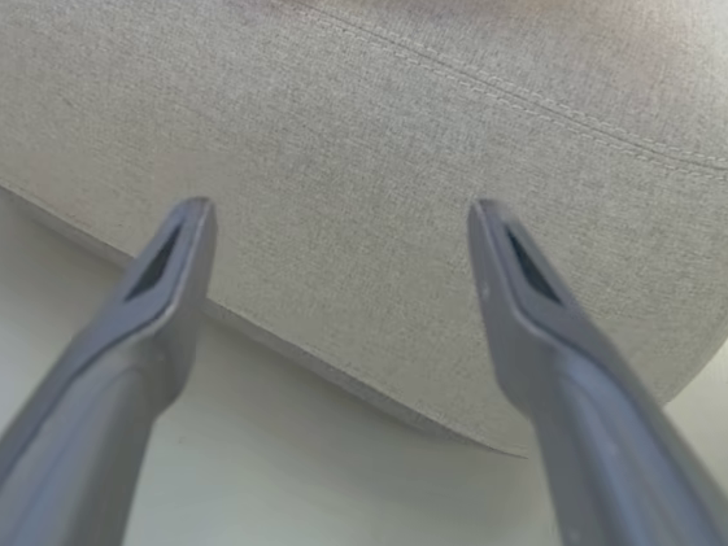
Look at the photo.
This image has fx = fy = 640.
How far away from the viewer does pixel (582, 336) sit?
About 81 mm.
How far back from the lens is pixel (479, 131)?
Close to 290 mm.
Tell me if pixel (427, 123) is nearer to the camera than 220 mm. (yes/no)
no
Calculate the distance from pixel (593, 278) to pixel (576, 117).
Roughly 76 mm in a straight line.
Let me know the depth of pixel (576, 117).
Maybe 285 mm.
What depth would a depth sensor at the camera report for pixel (593, 283)?
Approximately 307 mm.
I'd like the distance from the camera to pixel (593, 278).
Pixel (593, 278) sits about 306 mm away.
